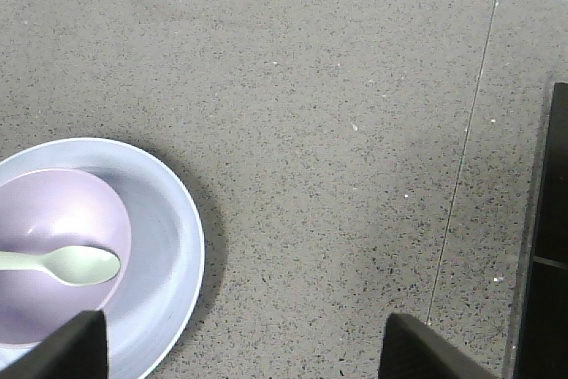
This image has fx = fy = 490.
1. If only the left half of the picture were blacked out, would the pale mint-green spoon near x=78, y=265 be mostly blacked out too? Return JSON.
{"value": "yes"}
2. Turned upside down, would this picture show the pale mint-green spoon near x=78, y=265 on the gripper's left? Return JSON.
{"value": "no"}
